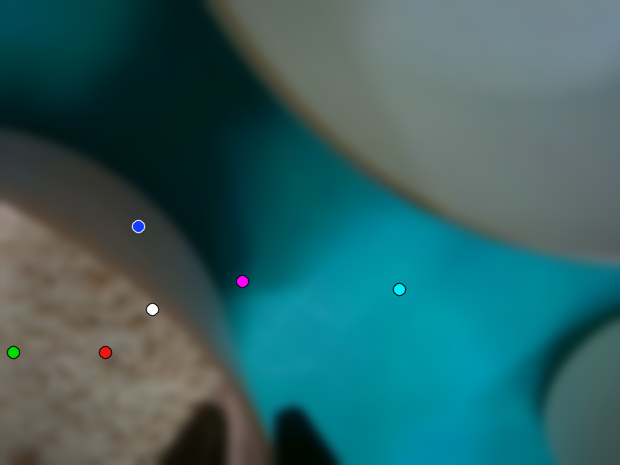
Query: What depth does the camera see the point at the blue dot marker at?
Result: Roughly 8.9 centimetres.
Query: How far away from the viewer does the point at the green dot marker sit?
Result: 9.6 centimetres from the camera.
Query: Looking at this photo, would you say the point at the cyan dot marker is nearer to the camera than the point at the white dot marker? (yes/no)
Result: No.
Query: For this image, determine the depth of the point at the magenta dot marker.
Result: Estimated at 11.3 centimetres.
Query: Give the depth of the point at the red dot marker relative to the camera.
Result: Looks like 9.8 centimetres.
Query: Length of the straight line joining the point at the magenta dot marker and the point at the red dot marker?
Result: Around 3.2 centimetres.
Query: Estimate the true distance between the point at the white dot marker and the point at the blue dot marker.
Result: That's roughly 1.8 centimetres.
